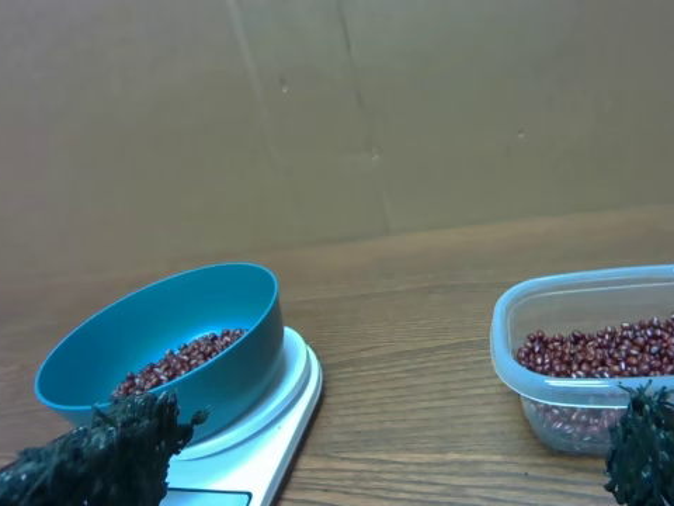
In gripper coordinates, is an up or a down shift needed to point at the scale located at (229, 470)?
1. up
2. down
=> 2
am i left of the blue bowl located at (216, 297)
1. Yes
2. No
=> 2
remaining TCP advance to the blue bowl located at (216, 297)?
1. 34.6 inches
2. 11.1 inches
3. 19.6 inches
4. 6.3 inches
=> 2
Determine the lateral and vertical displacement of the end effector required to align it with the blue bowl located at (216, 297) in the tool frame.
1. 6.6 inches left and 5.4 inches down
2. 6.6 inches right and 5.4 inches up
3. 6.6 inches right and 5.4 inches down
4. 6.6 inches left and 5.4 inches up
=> 1
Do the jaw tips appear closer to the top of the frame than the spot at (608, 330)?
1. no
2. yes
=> 1
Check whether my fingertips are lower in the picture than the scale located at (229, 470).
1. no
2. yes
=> 1
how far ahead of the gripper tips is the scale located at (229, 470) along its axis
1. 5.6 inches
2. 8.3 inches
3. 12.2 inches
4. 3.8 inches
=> 1
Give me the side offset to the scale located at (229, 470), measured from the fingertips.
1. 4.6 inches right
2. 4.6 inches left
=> 2
